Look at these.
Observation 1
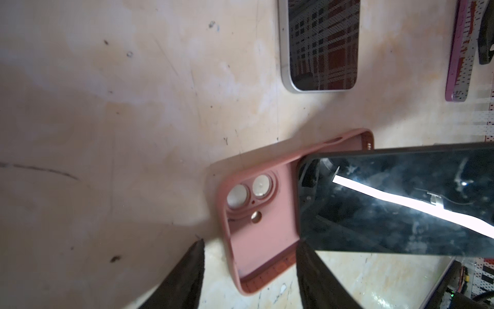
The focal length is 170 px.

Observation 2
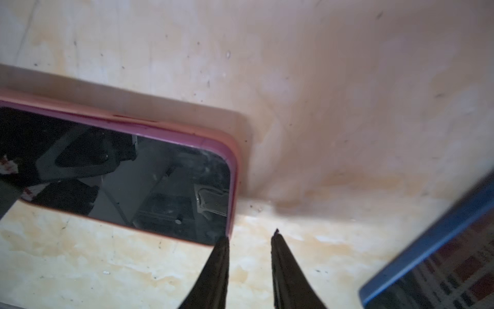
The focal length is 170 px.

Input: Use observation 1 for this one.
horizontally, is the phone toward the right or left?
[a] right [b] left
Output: [a]
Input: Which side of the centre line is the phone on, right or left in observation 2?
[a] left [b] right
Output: [a]
